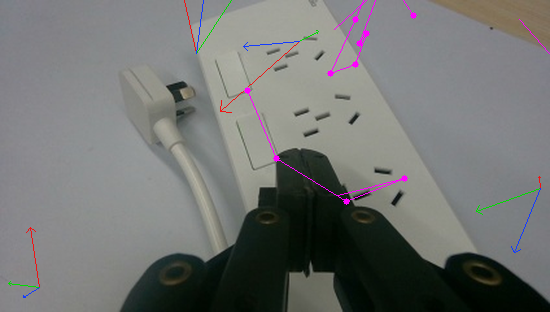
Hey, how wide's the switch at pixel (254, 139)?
1.4 cm
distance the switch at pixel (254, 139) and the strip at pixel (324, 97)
4.3 cm
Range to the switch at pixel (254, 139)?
14.2 cm
